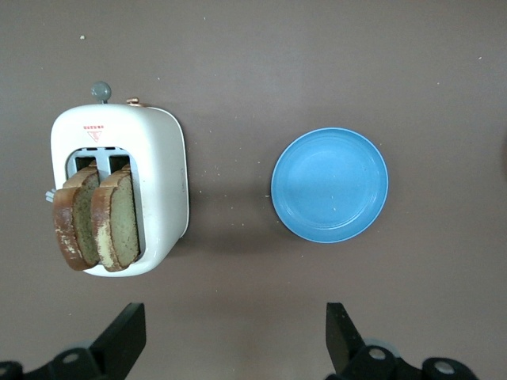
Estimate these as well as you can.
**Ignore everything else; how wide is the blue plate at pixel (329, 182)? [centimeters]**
19.8

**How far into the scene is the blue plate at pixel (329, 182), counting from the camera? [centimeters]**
53.5

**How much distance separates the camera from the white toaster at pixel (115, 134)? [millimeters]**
362

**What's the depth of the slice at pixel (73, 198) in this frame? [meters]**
0.319

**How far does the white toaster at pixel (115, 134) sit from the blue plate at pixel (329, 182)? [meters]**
0.346

